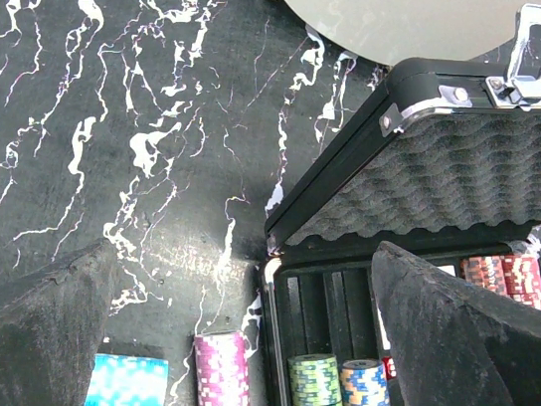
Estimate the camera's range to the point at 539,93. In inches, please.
I'd say 7.1 in.
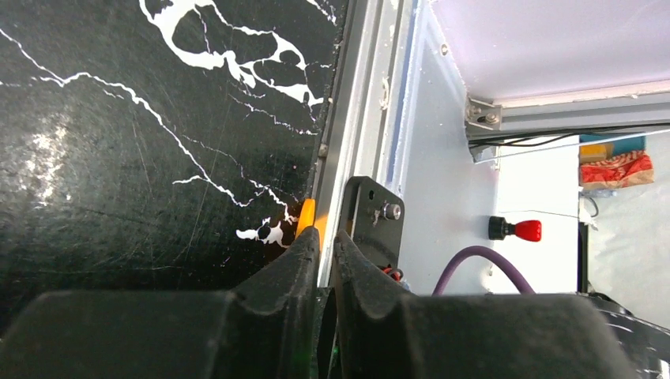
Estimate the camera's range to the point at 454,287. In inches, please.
I'd say 16.1 in.
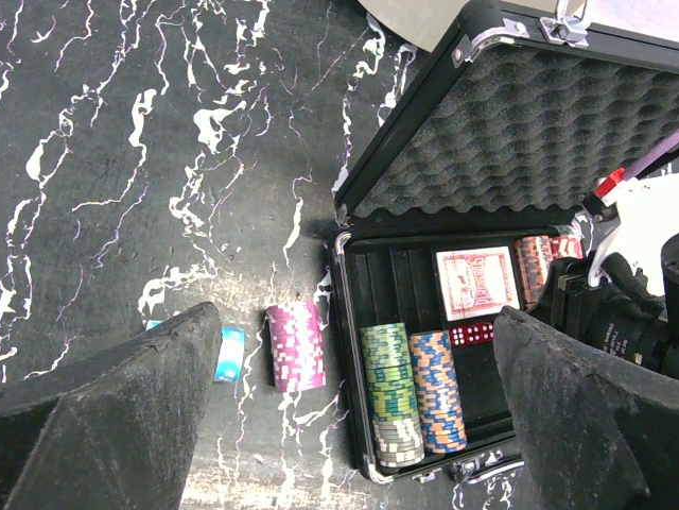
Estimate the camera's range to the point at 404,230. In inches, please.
I'd say 16.0 in.
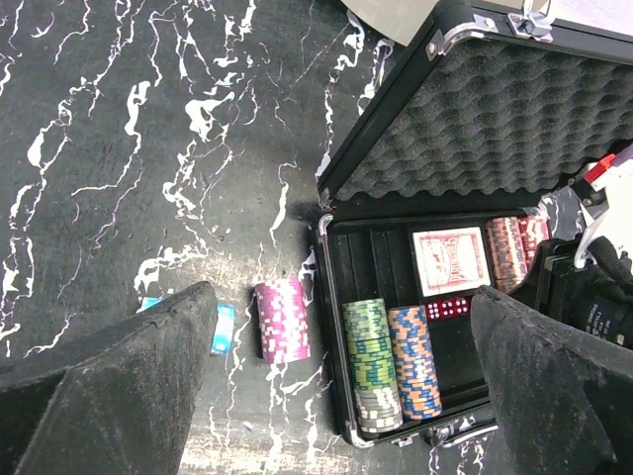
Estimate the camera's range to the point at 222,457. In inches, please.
I'd say 13.8 in.
